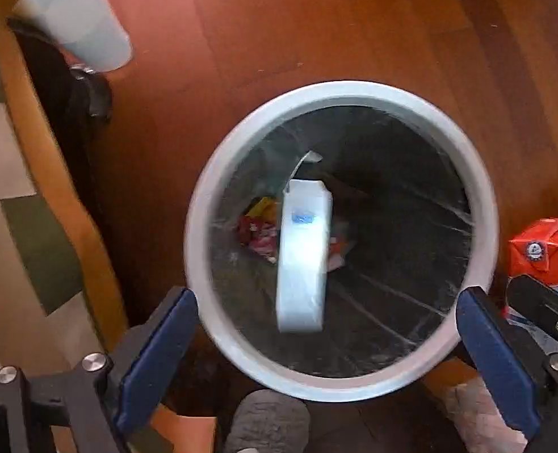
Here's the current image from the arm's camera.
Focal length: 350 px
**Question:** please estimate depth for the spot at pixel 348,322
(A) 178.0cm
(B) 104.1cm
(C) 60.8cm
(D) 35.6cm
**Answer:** D

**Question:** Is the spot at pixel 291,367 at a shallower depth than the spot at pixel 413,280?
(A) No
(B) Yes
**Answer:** B

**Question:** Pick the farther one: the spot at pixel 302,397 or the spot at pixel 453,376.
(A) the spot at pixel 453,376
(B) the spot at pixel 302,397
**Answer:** A

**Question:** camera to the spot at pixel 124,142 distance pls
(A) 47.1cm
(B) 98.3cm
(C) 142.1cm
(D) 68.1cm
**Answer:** A

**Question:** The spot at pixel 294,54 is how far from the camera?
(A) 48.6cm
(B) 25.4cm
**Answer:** A

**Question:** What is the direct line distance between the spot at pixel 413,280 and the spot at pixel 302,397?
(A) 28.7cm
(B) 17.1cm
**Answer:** B

